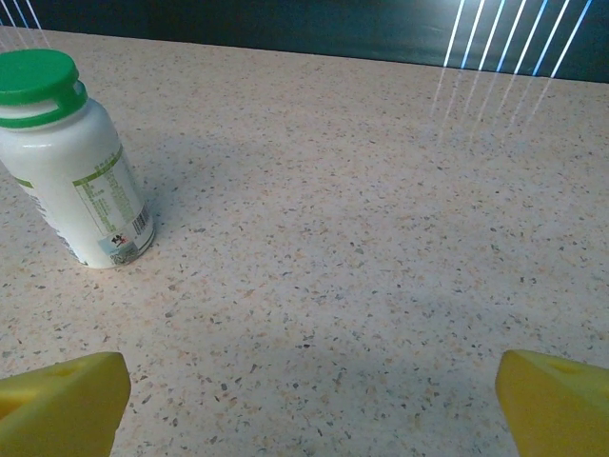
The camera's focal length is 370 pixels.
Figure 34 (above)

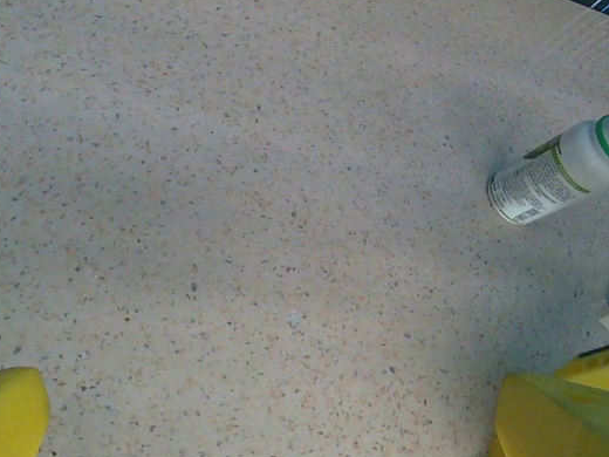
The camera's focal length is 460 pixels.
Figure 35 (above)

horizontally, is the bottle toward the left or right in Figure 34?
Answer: left
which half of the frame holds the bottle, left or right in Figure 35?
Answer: right
